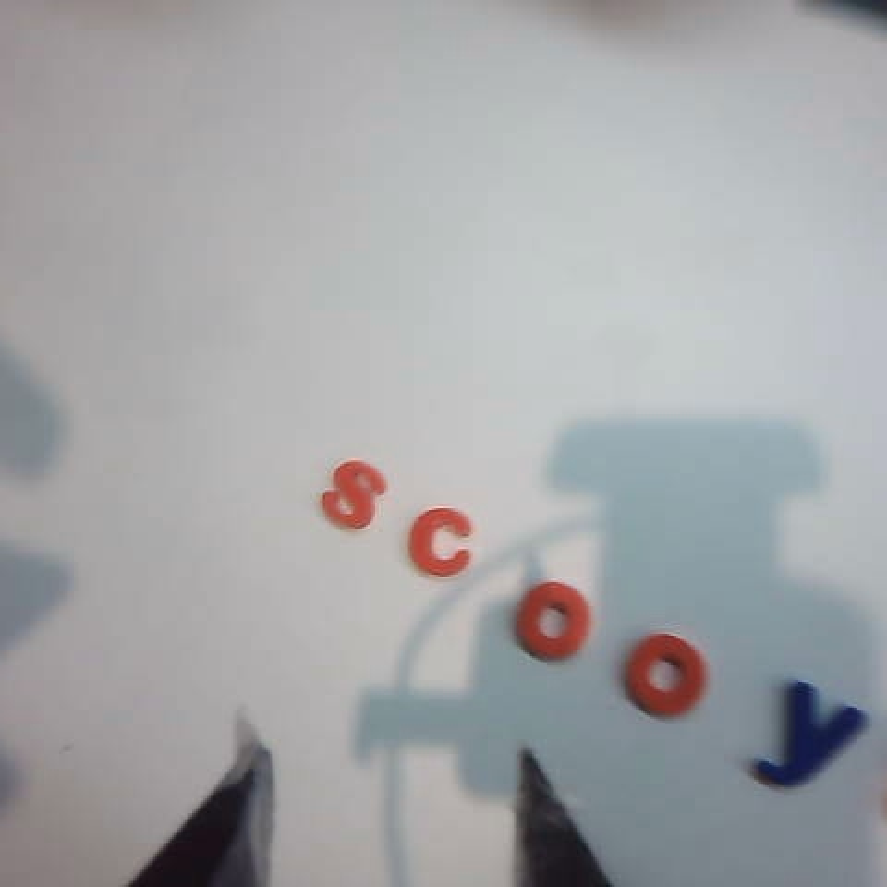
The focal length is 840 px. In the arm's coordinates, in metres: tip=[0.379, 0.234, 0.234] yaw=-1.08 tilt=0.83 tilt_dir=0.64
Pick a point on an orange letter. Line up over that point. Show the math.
Orange letter: at (357, 481)
Where the gripper would land: (541, 707)
Gap right in the image ~ -0.069 m
Gap up in the image ~ 0.079 m
Image right, in the arm's axes = (cos(yaw), sin(yaw)) = (cos(-1.08), sin(-1.08)) = (0.471, -0.882)
Image up, in the arm's axes = (-sin(yaw), cos(yaw)) = (0.882, 0.471)
Move = gap right * image right + gap up * image up = -0.069 * (0.471, -0.882) + 0.079 * (0.882, 0.471) = (0.037, 0.098) m
New position = tip + move = (0.379, 0.234) + (0.037, 0.098) = (0.416, 0.332) m
Distance to move = sqrt(0.037**2 + 0.098**2) = 0.105 m
Lined up already (within 0.02 m)? 0.105 >= 0.02, so no
